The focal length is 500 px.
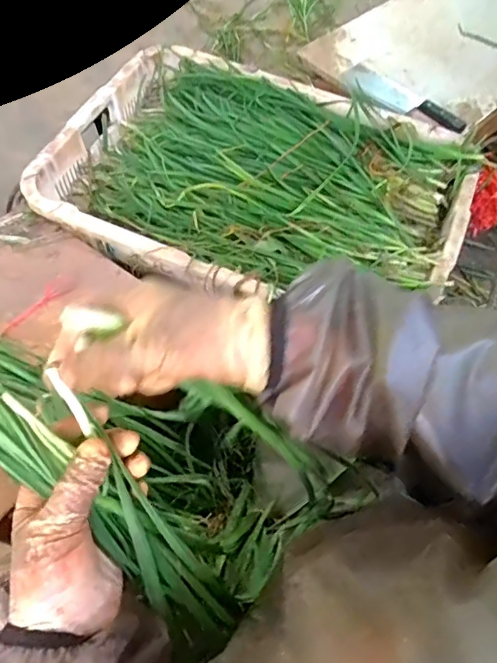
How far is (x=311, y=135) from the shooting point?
885mm

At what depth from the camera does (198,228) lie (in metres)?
0.819

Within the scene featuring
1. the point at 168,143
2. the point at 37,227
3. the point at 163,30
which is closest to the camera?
the point at 37,227

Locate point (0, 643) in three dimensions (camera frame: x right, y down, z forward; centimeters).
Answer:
(-13.6, 17.1, 27.4)

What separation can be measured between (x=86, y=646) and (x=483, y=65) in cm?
118.7

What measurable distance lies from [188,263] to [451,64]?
722 mm

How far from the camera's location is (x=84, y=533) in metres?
0.295

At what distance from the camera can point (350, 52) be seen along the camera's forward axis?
104.8 centimetres

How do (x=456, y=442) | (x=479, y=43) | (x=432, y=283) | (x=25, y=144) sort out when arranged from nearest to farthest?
(x=456, y=442)
(x=432, y=283)
(x=479, y=43)
(x=25, y=144)

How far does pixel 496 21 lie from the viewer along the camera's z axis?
1104 millimetres

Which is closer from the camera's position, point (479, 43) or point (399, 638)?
point (399, 638)

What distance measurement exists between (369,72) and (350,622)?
1035mm

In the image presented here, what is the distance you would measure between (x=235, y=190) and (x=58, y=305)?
331mm

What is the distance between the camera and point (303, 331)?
10.88 inches

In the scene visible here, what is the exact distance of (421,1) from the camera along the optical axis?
44.19 inches

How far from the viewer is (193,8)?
162.3 centimetres

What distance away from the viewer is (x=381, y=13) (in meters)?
1.089

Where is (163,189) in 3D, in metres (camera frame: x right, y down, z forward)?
(-0.146, -0.242, 0.851)

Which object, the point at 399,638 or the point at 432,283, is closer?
the point at 399,638

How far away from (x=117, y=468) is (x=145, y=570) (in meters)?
0.070

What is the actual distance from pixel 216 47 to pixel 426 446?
160.7 centimetres

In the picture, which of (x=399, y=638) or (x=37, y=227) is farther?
(x=37, y=227)

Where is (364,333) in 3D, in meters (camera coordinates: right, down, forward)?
(0.065, 0.001, 0.279)
